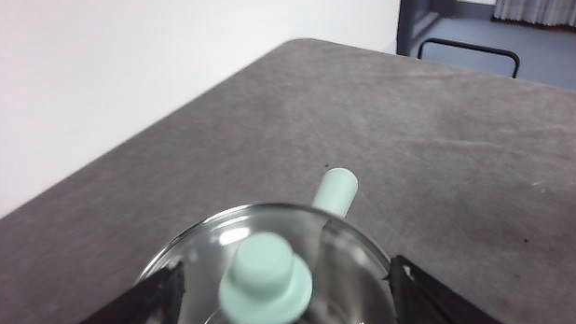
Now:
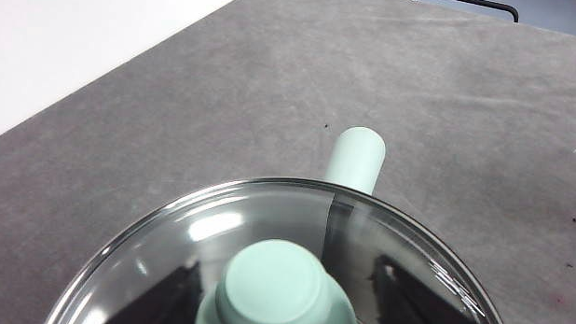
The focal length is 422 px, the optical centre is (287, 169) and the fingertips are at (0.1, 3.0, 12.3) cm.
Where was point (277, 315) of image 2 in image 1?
[260, 270]
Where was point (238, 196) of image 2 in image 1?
[250, 216]
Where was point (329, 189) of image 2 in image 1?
[310, 211]
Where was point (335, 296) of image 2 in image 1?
[295, 264]
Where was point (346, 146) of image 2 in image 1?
[327, 181]
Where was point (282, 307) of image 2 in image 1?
[265, 266]
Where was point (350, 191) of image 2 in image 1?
[324, 212]
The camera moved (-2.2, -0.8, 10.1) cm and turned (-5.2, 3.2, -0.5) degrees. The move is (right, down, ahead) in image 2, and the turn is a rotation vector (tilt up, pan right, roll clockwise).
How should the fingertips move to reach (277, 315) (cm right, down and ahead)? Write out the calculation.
In image 1: (260, 270)
Lens distortion: small
With the camera's turn undone = (260, 270) rotated by (5.2, -3.2, 0.5) degrees = (236, 230)
Parallax in y = 230 - 315 = -85 px
Pixels from centre = 230 - 169 = 61 px
Depth = (focal length · move down - pixels from centre · move ahead) / parallax = (422 · (-0.8) - 61 · 10.1) / (-85) = (-337.6 - 616.1) / (-85) = -953.7 / (-85) = 11.2 cm
Right of the camera = (x - centre x) · depth / focal length = (277 - 287) · 11.2 / 422 = -0.3 cm
Down from the camera = (y - centre y) · depth / focal length = (315 - 169) · 11.2 / 422 = 3.9 cm
Offset = (right, down, depth) - fingertips = (-0.3, 3.9, 11.2) - (0.1, 3.0, 12.3) = (-0.4, 0.9, -1.1) cm
Between the fingers? yes
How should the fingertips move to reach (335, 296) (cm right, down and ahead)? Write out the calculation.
In image 1: (295, 264)
Lens distortion: small
With the camera's turn undone = (295, 264) rotated by (5.2, -3.2, 0.5) degrees = (271, 224)
Parallax in y = 224 - 296 = -72 px
Pixels from centre = 224 - 169 = 55 px
Depth = (focal length · move down - pixels from centre · move ahead) / parallax = (422 · (-0.8) - 55 · 10.1) / (-72) = (-337.6 - 555.5) / (-72) = -893.1 / (-72) = 12.4 cm
Right of the camera = (x - centre x) · depth / focal length = (335 - 287) · 12.4 / 422 = 1.4 cm
Down from the camera = (y - centre y) · depth / focal length = (296 - 169) · 12.4 / 422 = 3.7 cm
Offset = (right, down, depth) - fingertips = (1.4, 3.7, 12.4) - (0.1, 3.0, 12.3) = (1.3, 0.7, 0.1) cm
Between the fingers? yes
